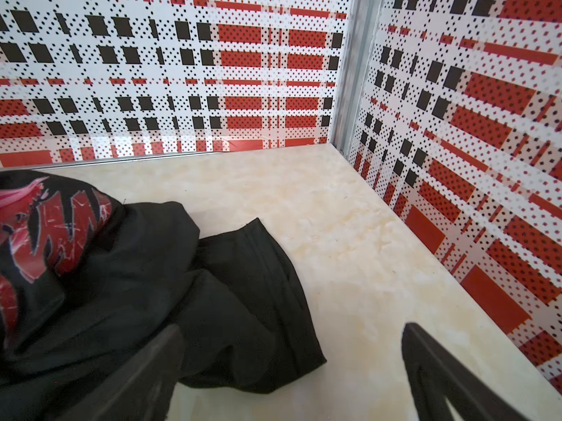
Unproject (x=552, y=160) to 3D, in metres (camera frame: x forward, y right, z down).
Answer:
(0.195, 0.244, -0.042)

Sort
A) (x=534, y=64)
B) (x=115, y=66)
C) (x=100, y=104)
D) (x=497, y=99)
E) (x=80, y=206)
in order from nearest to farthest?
(x=80, y=206) < (x=534, y=64) < (x=497, y=99) < (x=115, y=66) < (x=100, y=104)

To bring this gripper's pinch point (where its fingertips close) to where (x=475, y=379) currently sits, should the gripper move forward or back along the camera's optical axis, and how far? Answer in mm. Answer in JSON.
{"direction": "back", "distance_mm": 32}

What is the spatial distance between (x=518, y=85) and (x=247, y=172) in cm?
33.8

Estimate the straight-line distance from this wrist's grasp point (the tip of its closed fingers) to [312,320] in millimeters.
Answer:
131

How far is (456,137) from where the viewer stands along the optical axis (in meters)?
0.277

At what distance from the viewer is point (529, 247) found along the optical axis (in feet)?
0.727

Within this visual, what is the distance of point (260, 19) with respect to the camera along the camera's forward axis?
14.63 inches

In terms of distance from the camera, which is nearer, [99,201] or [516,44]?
[99,201]

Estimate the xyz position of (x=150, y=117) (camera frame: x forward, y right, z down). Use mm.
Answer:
(426, -226, -153)

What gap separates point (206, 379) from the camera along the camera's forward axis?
0.550ft

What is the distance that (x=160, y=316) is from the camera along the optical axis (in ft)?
0.483

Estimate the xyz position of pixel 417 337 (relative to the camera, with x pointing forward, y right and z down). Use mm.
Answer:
(81, 48, 42)

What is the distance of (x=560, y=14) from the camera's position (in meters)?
0.178

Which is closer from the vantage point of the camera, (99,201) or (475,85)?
(99,201)

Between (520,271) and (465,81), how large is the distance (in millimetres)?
204

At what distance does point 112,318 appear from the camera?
13.8 centimetres

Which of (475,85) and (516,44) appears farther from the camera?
(475,85)

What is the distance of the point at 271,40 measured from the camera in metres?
0.392

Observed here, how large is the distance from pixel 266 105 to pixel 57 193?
36.4 cm

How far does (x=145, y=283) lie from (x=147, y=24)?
0.366 m

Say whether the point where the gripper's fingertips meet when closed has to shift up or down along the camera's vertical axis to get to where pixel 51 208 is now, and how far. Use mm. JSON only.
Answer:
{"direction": "up", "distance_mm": 50}

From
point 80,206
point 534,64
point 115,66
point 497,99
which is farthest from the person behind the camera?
point 115,66

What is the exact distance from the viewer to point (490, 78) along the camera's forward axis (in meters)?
0.232

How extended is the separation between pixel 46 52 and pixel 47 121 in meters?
0.100

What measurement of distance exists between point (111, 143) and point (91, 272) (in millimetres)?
364

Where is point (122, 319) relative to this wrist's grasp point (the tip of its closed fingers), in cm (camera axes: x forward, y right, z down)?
(4.4, -9.3, 0.9)
